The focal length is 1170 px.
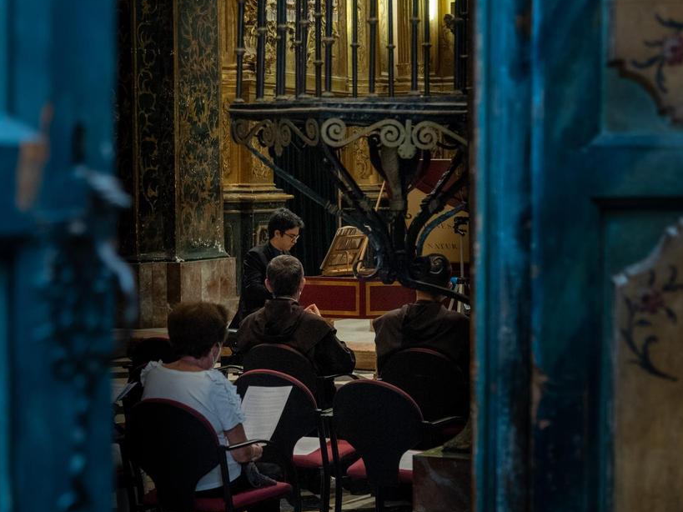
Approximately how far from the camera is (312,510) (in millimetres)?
4932

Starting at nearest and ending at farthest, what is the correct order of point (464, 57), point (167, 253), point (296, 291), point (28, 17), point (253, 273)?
point (28, 17), point (464, 57), point (296, 291), point (253, 273), point (167, 253)

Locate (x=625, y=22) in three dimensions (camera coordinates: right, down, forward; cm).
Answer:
(38, -31, 157)

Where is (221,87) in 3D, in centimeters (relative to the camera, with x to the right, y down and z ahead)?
(-111, -156, 1079)

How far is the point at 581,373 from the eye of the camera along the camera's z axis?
160 centimetres

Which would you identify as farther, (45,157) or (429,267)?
(429,267)

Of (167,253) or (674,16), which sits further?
(167,253)

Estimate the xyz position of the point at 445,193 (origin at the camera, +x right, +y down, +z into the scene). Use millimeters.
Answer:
(234, -139, 2614)

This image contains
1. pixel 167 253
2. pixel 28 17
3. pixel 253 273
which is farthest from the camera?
pixel 167 253

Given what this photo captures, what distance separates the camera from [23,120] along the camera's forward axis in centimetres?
117

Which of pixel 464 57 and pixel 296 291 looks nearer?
pixel 464 57

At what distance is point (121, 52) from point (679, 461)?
8316 mm

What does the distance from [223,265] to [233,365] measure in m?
4.10

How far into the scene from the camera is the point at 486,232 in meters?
1.66

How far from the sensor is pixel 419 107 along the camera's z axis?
257 centimetres

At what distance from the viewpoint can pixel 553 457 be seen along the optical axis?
1.61 m

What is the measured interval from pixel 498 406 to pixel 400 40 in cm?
1195

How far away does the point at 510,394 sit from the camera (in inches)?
64.7

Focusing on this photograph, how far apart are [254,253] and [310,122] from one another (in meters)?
4.40

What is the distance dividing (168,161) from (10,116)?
8.41m

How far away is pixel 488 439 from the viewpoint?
1.67 metres

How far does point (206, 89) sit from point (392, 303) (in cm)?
250

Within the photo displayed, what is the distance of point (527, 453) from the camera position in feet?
5.39
